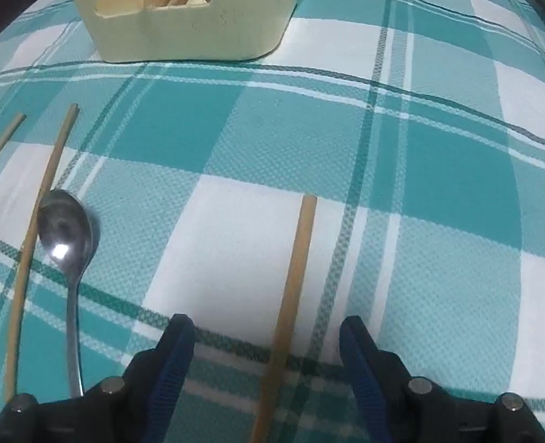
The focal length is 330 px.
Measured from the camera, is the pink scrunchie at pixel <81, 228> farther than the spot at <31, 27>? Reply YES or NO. I can't spot any pink scrunchie.
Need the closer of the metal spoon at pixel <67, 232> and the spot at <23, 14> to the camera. That would be the metal spoon at pixel <67, 232>.
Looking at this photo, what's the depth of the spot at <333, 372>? Roughly 4.7 in.
